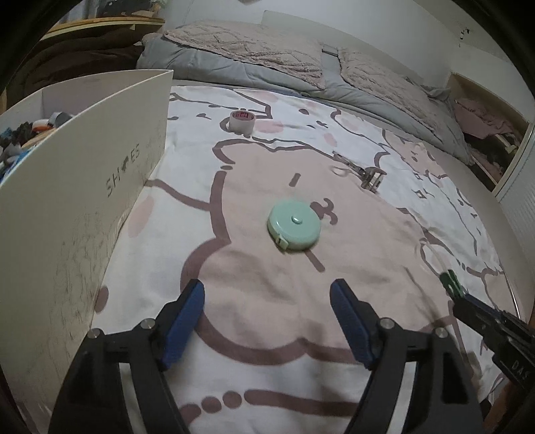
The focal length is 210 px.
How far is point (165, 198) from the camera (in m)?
0.180
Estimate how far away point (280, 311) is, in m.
0.133
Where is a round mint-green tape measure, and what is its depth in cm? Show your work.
Position in the image: (294, 225)
Edges: (266, 225), (321, 225)
Apparent size = 321 - 266 = 55 px
Actual size ≈ 5.1 cm
Depth = focal length × actual size / apparent size = 210 × 5.1 / 55 = 19.5 cm
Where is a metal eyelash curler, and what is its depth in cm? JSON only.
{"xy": [367, 173], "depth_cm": 27.7}
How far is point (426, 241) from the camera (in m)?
0.217
